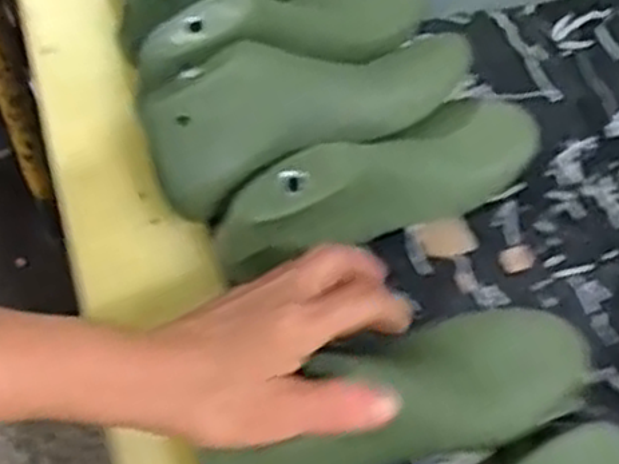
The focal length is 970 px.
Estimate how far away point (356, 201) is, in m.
0.565
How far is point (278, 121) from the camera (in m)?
0.571
